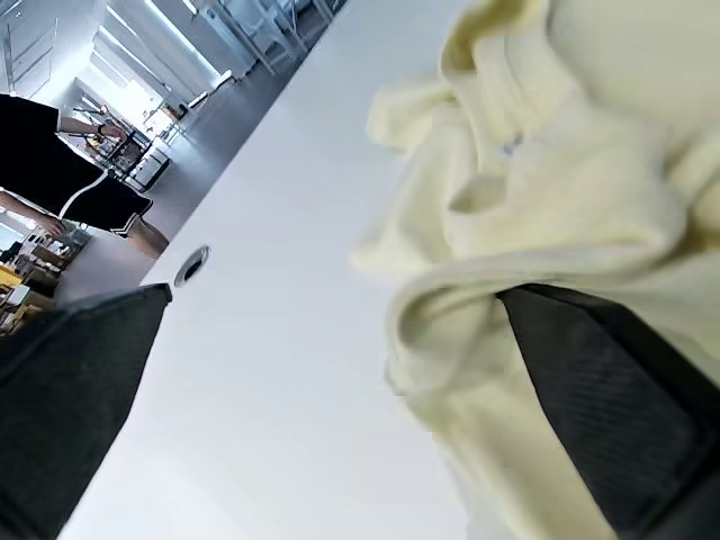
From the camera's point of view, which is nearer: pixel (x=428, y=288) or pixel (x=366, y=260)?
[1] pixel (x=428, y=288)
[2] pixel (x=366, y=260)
1
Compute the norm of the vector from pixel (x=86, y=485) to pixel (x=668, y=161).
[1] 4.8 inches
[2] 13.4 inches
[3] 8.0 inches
3
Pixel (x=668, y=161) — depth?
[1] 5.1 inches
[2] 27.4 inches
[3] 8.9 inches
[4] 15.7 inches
1
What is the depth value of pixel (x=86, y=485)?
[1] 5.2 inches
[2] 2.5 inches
2
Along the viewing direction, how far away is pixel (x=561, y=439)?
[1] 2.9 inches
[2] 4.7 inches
1
